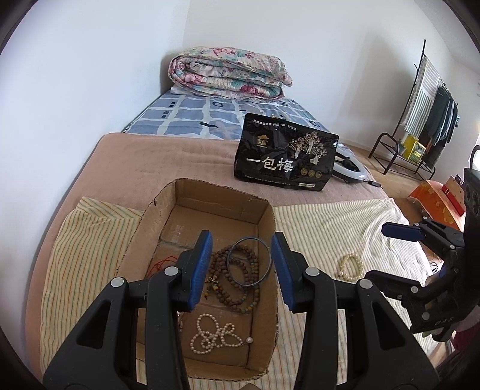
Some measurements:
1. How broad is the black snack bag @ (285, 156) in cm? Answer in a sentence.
The estimated width of the black snack bag @ (285, 156) is 14.9 centimetres.
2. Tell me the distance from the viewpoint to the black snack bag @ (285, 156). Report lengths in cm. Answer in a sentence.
The estimated depth of the black snack bag @ (285, 156) from the camera is 40.4 centimetres.
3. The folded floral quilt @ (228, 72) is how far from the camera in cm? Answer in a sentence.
The photo places the folded floral quilt @ (228, 72) at a depth of 91.1 centimetres.
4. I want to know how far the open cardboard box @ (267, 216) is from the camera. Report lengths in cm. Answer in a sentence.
The distance between the lens and the open cardboard box @ (267, 216) is 28.7 centimetres.
